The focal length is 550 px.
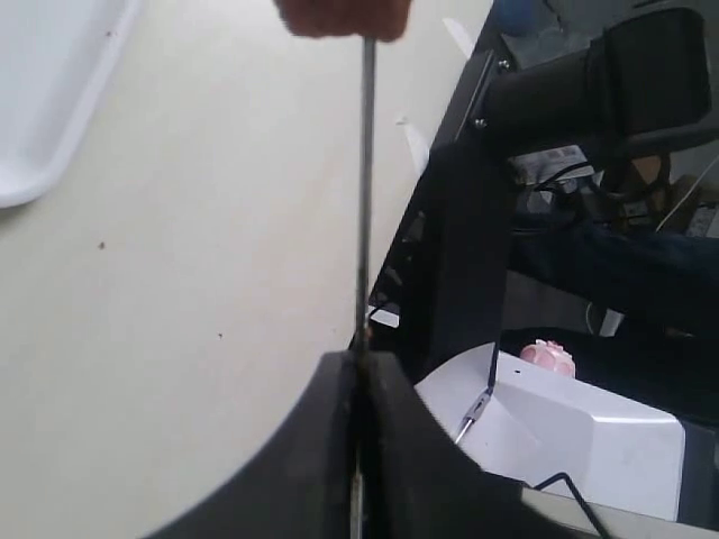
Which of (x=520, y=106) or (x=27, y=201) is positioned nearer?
(x=27, y=201)

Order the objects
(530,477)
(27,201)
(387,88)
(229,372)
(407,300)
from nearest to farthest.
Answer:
1. (27,201)
2. (229,372)
3. (387,88)
4. (407,300)
5. (530,477)

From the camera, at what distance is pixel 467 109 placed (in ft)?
1.46

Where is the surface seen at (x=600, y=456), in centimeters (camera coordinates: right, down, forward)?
(24.7, 21.6, 56.7)

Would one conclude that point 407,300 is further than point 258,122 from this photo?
Yes

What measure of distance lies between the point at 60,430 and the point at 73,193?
0.10 m

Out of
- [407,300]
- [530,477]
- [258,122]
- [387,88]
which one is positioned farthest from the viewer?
[530,477]

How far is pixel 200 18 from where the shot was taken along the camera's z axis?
0.30m

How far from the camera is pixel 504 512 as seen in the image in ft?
0.21

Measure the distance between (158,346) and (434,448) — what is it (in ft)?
0.74

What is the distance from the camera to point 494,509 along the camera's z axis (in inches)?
2.53

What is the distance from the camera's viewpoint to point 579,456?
57.0cm

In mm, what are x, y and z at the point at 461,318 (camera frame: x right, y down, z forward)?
(100, 71, 531)

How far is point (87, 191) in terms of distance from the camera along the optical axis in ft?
0.84

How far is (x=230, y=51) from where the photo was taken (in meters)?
0.32

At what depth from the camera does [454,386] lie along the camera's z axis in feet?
1.83

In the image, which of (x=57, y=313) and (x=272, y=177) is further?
(x=272, y=177)

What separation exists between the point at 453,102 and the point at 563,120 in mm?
91

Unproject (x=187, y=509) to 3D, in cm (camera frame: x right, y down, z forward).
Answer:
(-8.5, 13.2, 27.9)

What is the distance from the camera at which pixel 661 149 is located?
1.251ft

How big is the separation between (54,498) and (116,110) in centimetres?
17.5

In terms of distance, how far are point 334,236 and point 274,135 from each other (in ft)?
0.25
